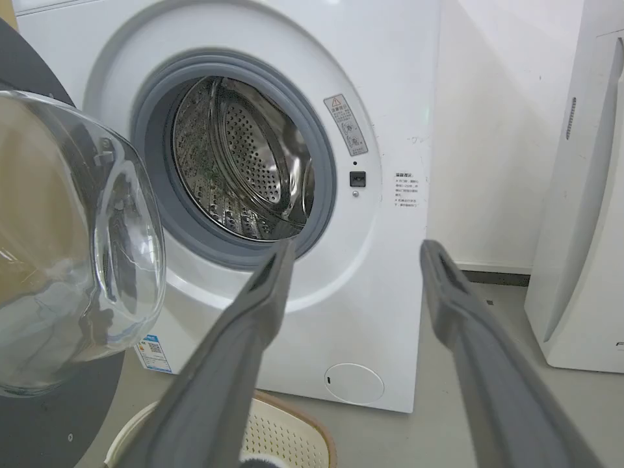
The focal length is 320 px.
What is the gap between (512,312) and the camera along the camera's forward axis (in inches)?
32.64

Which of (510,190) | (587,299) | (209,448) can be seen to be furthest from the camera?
(510,190)

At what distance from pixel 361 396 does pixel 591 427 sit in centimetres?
43.8

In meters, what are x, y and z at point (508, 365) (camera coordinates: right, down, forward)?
(0.040, 0.027, 0.061)

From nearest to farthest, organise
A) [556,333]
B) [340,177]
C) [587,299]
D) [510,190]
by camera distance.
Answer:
[340,177], [587,299], [556,333], [510,190]

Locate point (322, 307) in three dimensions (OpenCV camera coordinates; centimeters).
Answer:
(1.9, 12.2, 53.7)

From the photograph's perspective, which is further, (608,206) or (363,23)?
(608,206)

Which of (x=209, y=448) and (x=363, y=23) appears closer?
(x=209, y=448)

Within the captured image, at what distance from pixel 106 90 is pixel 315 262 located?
40.9cm

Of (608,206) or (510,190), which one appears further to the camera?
(510,190)

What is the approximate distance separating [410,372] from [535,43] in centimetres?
78.7

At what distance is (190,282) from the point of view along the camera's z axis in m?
0.628

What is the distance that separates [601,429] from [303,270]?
0.635 meters

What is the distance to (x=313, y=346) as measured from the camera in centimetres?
58.5

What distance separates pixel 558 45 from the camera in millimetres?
663

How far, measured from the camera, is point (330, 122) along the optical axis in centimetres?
42.2

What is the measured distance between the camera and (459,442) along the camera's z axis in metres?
0.557

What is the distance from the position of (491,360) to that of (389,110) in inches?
14.20

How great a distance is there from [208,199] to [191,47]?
43.2 centimetres

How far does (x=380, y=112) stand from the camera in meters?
0.379

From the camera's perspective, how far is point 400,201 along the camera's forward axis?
1.365ft

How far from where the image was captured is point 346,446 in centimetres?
58.2

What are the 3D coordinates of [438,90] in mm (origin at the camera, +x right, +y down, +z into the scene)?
(324, -369, 784)
